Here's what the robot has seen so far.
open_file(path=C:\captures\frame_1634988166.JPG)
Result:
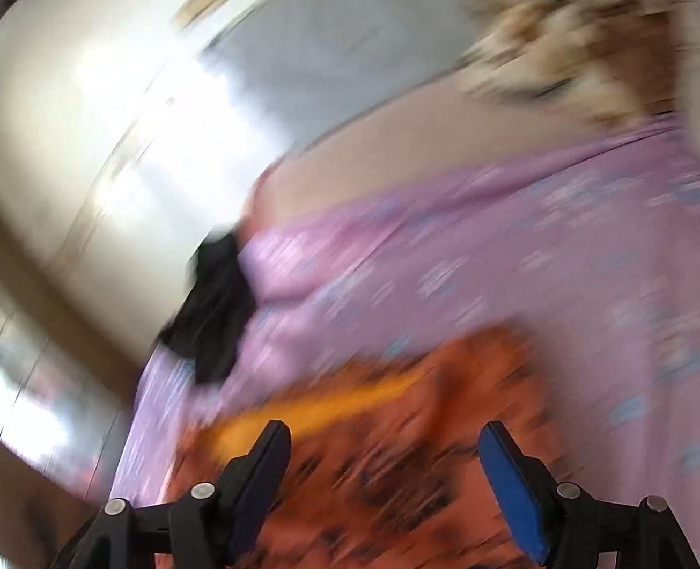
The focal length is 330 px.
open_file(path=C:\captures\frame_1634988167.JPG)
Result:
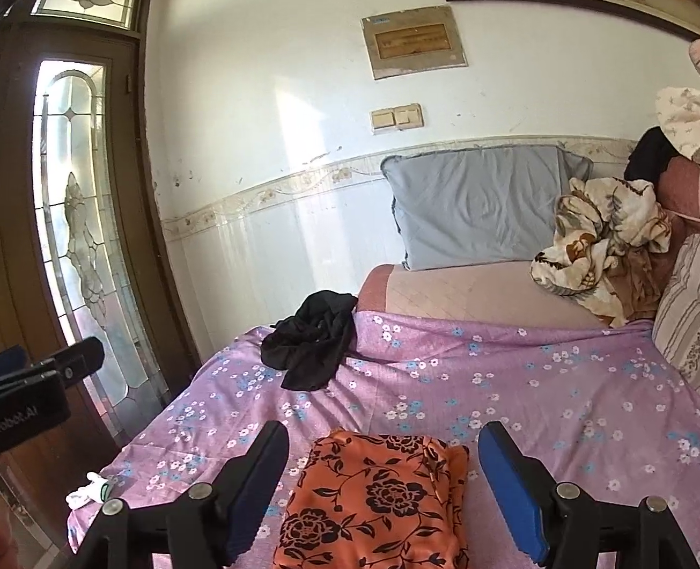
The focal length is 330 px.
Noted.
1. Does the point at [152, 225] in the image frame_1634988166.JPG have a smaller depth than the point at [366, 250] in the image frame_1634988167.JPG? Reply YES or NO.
YES
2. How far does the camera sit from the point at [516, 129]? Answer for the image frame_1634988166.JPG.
41.5 cm
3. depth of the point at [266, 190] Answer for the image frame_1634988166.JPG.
60.5 cm
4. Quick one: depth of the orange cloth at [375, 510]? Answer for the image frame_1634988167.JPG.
32.9 cm
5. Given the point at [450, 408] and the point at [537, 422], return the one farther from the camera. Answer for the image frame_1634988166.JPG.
the point at [450, 408]
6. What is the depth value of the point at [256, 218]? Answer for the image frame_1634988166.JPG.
60.8 cm
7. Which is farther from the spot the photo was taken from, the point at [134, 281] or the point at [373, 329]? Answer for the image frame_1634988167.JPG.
the point at [134, 281]
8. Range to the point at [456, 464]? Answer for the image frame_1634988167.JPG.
42.0 cm
